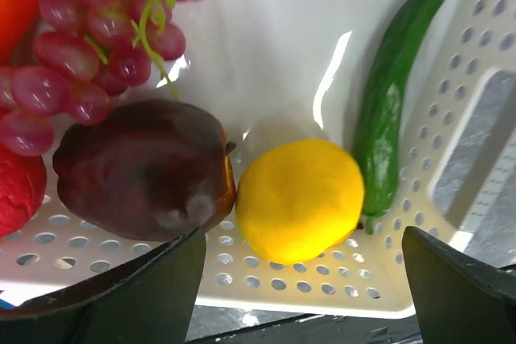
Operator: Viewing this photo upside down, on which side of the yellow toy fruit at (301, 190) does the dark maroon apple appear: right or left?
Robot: right
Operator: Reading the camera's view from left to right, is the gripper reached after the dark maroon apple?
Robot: yes
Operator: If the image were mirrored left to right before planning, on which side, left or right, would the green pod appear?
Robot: left
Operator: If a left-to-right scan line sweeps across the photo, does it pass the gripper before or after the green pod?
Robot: before
